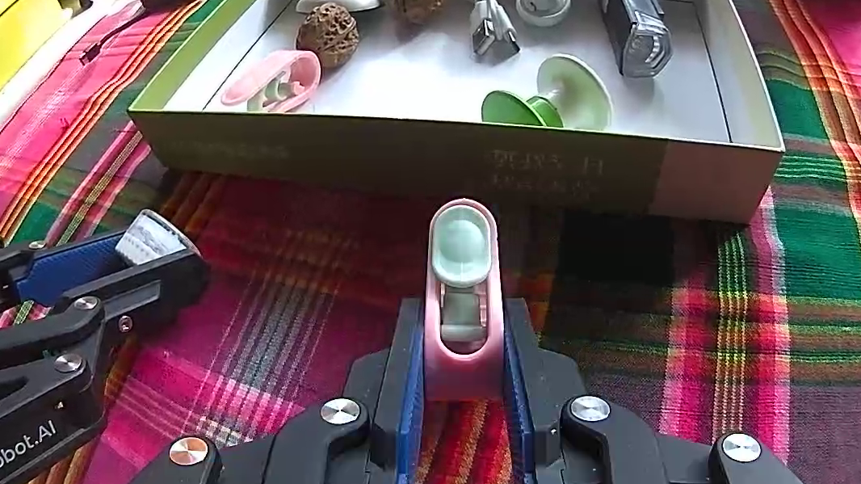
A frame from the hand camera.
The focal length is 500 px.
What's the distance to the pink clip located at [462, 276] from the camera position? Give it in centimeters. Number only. 11.4
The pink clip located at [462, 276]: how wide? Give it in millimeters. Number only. 18
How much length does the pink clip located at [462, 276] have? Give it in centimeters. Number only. 4.9
